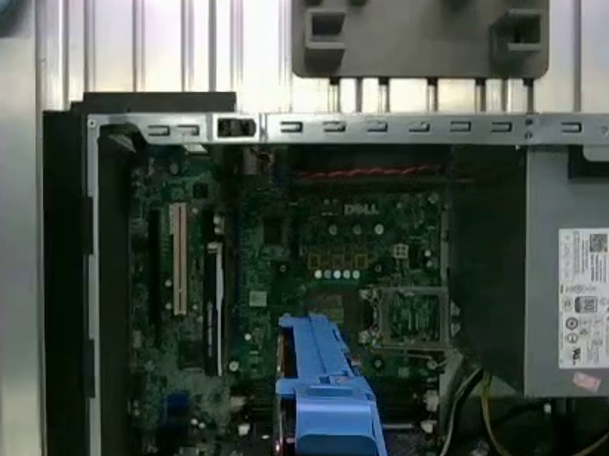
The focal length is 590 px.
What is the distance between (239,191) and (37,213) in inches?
6.62

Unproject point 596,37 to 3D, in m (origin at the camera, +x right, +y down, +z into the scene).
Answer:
(0.241, -0.157, 0.493)

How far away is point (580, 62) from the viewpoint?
49.2 cm

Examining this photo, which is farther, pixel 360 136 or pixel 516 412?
pixel 516 412

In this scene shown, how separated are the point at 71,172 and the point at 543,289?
26.1cm

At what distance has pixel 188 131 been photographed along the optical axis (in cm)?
30.2

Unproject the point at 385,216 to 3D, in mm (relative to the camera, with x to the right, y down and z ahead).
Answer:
(63, -8, 464)

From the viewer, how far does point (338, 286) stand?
0.463m

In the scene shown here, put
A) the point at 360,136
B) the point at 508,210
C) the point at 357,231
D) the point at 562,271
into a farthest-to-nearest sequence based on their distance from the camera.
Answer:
the point at 357,231, the point at 508,210, the point at 562,271, the point at 360,136

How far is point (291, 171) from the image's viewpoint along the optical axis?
0.455m

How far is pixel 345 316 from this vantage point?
462mm

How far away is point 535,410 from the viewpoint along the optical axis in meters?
0.479

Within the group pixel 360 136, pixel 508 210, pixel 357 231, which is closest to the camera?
pixel 360 136

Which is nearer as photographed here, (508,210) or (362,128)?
(362,128)

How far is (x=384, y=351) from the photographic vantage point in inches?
18.14

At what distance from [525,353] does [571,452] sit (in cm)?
19.8

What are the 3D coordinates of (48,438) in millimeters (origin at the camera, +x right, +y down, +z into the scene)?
(-134, 110, 299)

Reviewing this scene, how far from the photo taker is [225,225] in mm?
405

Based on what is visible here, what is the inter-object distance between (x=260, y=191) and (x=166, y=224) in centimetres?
7.7

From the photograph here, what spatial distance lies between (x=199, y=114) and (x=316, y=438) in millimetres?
212

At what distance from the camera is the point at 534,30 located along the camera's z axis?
0.451m

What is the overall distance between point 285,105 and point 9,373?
31.5cm
